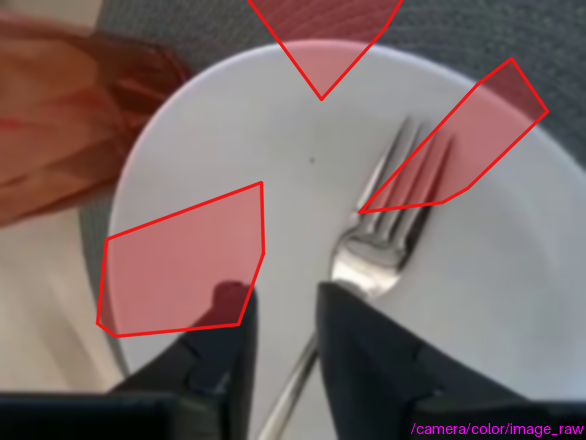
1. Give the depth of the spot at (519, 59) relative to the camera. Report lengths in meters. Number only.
0.147
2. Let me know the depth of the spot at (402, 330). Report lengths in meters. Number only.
0.080
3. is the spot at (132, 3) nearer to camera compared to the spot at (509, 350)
No
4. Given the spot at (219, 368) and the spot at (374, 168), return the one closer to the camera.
spot at (219, 368)
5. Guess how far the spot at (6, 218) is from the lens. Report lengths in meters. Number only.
0.164
